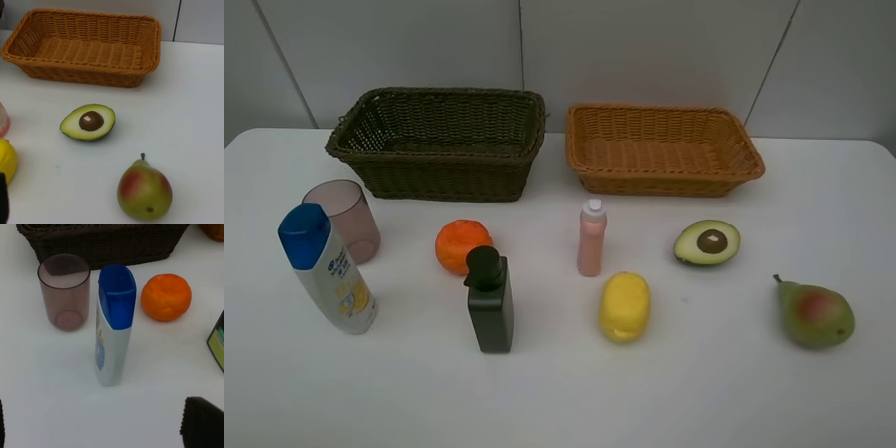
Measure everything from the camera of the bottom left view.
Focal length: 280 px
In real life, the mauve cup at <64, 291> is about 11 cm long.
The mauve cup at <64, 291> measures 6 cm across.
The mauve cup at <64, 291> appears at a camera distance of 36 cm.
